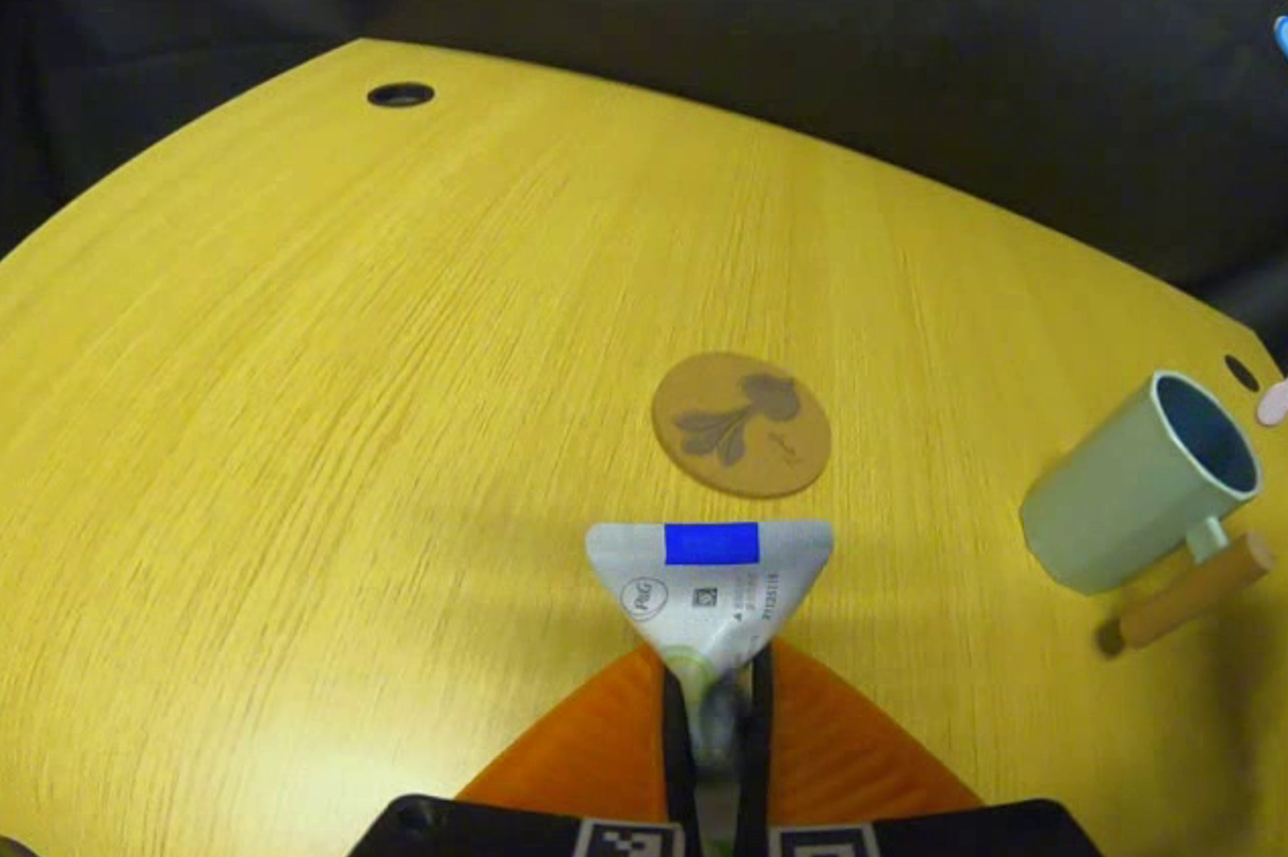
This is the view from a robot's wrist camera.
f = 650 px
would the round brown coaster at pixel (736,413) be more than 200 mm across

no

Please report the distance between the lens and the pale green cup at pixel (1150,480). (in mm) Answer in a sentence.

The distance from the camera to the pale green cup at pixel (1150,480) is 211 mm.

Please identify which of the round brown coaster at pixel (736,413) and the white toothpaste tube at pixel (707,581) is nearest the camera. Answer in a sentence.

For the round brown coaster at pixel (736,413) versus the white toothpaste tube at pixel (707,581), closer to the camera is the white toothpaste tube.

